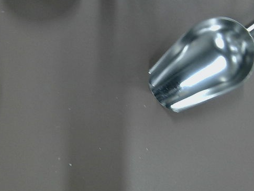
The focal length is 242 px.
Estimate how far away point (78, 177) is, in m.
0.362
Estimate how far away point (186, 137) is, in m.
0.352
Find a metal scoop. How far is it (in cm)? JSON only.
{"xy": [202, 64], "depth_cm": 32.8}
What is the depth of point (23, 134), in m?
0.373
